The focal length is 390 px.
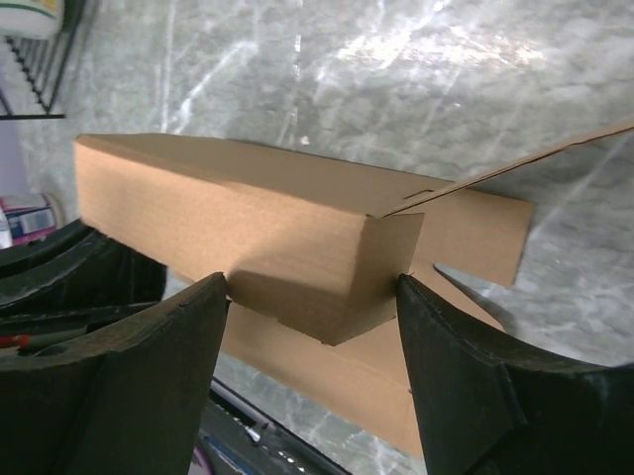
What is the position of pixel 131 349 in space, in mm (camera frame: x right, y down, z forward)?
(-38, 23, 77)

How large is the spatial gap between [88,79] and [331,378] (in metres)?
0.369

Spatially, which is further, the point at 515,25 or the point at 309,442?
the point at 309,442

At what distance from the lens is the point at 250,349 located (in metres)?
0.339

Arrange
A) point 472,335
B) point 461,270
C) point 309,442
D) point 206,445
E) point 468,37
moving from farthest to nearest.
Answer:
point 206,445, point 309,442, point 461,270, point 468,37, point 472,335

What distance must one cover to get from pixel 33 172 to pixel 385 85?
0.556 metres

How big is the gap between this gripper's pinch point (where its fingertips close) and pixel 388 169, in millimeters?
94

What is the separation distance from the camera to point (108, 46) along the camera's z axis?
0.348m

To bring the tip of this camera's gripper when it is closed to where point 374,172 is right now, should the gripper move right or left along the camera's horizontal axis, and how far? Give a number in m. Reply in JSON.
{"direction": "right", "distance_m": 0.032}

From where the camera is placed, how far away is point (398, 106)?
0.205 m

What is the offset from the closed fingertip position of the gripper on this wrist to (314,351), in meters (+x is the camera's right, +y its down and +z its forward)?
(-0.002, 0.069, 0.142)

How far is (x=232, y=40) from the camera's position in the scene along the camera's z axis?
260 millimetres

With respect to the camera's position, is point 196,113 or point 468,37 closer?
point 468,37

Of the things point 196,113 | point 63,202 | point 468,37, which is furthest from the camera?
point 63,202

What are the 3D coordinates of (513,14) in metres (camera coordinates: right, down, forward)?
(0.081, -0.094, 0.164)

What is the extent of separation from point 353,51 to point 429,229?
105mm

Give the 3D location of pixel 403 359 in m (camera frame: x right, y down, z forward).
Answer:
(0.050, 0.079, 0.246)

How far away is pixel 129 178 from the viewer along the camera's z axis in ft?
0.596

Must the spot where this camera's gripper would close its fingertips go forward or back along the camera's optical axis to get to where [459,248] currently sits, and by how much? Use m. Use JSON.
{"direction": "forward", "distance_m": 0.057}

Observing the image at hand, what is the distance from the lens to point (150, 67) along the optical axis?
321 millimetres

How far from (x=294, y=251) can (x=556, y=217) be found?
0.408 feet

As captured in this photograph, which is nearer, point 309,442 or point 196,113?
point 196,113

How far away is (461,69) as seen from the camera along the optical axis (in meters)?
0.182

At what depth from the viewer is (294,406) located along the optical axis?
33.2 centimetres

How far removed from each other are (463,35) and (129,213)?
0.585ft

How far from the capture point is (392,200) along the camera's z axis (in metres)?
0.142

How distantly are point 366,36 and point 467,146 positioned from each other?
0.080 m
